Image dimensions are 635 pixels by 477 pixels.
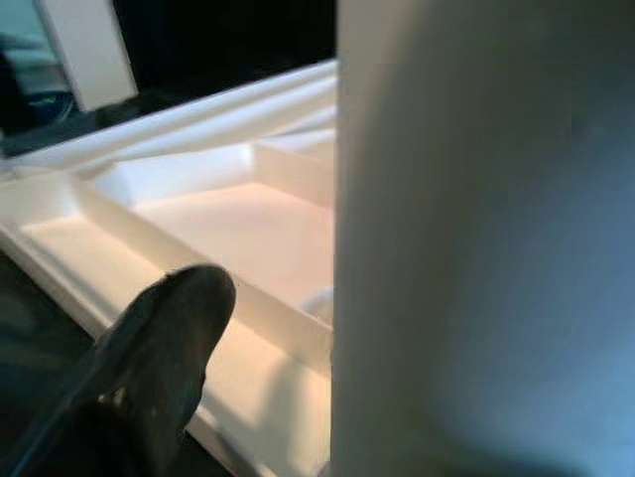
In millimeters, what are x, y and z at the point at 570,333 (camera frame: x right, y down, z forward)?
(32, 13, 50)

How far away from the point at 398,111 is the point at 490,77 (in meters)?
0.019

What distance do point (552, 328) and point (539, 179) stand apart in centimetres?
2.0

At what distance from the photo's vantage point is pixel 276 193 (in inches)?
10.35

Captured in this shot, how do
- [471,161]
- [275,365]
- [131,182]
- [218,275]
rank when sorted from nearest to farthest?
[471,161]
[218,275]
[275,365]
[131,182]

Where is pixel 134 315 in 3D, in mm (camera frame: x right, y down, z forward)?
(-32, 14, 69)

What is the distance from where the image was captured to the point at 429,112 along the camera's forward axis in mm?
67

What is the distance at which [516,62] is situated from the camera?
45 mm

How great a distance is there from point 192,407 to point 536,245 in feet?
0.198

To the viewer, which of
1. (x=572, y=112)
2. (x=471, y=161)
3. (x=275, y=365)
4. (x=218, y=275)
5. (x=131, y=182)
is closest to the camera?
(x=572, y=112)

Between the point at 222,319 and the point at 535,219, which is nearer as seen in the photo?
the point at 535,219

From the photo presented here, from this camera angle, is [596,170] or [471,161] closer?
[596,170]

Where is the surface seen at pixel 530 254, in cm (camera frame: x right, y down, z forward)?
(2.5, 0.3, 4.8)

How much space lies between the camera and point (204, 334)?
0.273 feet

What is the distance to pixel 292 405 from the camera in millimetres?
132

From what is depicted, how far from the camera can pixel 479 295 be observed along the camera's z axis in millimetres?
51

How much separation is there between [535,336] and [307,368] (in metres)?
0.105

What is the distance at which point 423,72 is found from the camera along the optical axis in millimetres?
66

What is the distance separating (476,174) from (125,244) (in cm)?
20.2

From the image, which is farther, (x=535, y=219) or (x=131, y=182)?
(x=131, y=182)

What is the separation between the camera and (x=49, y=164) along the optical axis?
254mm

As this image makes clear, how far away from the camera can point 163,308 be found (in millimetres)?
74

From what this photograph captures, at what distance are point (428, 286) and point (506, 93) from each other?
1.34 inches
